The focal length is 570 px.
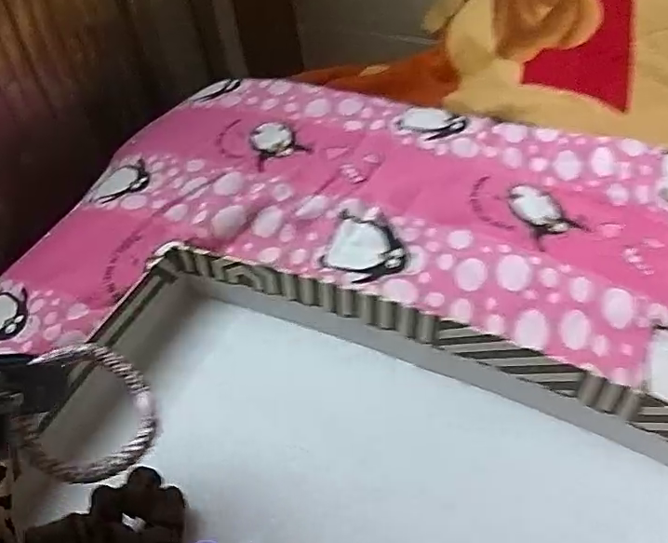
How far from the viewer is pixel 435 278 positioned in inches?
12.52

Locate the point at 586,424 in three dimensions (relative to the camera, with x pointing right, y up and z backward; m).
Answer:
(0.123, -0.063, -0.248)

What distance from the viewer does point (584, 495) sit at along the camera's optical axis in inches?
8.94

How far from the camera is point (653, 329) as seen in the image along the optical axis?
27.8 centimetres

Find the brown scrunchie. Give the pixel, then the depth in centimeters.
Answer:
(124, 513), 20.5 centimeters

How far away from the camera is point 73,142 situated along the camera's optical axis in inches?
21.42

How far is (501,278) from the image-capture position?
1.019 feet

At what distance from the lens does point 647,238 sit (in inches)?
12.47

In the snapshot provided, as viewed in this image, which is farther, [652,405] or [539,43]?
[539,43]

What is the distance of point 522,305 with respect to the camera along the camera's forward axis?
0.984ft

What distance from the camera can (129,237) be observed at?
35.3cm

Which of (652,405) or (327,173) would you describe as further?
(327,173)

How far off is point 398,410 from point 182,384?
0.108 m

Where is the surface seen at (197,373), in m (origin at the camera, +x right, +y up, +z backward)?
(-0.069, -0.051, -0.281)

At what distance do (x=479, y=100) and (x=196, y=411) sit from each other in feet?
1.156

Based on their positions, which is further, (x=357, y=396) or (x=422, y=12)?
(x=422, y=12)

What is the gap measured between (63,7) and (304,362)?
0.434m

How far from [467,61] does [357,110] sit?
5.09 inches
